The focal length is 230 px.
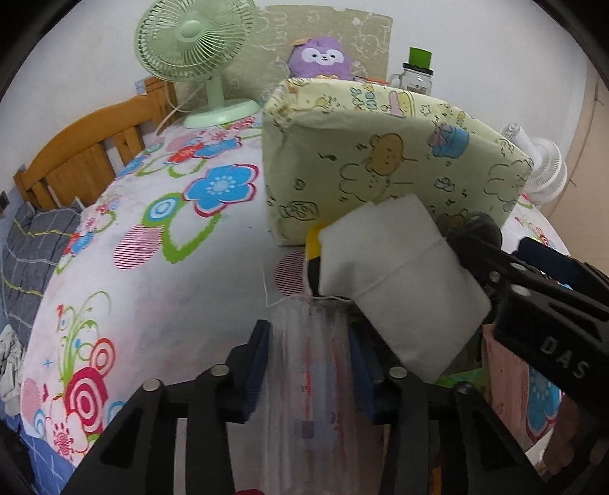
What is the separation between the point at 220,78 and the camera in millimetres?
341

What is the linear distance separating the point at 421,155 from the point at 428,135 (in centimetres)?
1.2

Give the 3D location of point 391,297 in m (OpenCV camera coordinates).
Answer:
(0.035, 0.013, 0.091)

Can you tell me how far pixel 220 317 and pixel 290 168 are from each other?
0.311ft

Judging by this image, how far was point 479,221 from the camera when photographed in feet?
0.385

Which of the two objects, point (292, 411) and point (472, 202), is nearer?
point (292, 411)

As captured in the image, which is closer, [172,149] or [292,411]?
[292,411]

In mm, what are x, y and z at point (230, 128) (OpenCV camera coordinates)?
(-136, -242, 347)

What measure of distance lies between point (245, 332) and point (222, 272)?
1.93 inches

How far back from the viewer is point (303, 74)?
364 mm

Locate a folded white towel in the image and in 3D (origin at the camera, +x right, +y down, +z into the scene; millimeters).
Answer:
(399, 282), at (39, 7, 92)

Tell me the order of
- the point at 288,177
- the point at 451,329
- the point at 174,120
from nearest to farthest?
1. the point at 451,329
2. the point at 288,177
3. the point at 174,120

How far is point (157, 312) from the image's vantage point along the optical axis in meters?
0.134

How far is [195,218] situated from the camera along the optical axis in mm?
191

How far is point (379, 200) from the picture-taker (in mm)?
127

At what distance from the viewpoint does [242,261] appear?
0.528 feet

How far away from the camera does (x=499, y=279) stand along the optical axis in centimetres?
7.9

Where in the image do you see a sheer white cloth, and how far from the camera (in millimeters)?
(308, 366), 115 millimeters

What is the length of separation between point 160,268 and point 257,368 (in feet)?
0.405
